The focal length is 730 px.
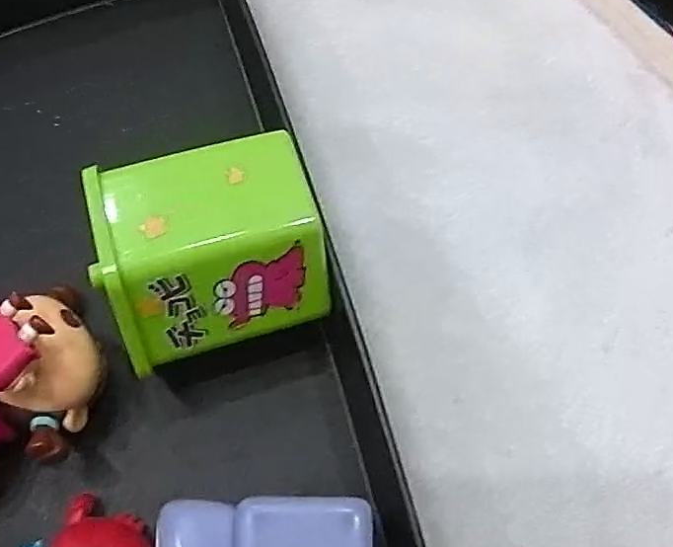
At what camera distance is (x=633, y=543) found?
0.178 metres

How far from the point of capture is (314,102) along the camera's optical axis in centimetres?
23.4

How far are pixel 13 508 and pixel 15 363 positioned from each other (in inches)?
2.08

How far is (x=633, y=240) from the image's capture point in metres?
0.213

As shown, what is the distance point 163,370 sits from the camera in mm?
196

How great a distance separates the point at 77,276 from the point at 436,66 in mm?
134

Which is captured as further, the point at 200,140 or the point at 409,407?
the point at 200,140

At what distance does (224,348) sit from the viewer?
0.199m

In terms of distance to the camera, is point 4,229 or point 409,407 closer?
point 409,407

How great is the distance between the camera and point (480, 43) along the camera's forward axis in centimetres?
24.3

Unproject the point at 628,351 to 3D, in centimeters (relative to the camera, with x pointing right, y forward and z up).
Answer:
(8.4, 19.9, -2.0)

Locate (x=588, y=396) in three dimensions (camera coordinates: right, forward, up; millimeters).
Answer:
(71, 194, -32)

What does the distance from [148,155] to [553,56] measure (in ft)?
0.458

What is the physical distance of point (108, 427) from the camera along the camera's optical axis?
18.9 cm

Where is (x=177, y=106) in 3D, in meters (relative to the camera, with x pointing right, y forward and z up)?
(-0.051, 0.233, 0.056)

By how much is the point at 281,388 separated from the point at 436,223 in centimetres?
6.7

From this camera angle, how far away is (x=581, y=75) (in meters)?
0.238

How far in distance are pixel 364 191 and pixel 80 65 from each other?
0.110m

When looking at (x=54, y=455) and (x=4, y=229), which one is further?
(x=4, y=229)

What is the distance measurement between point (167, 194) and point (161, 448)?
69mm

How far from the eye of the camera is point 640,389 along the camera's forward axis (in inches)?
7.66
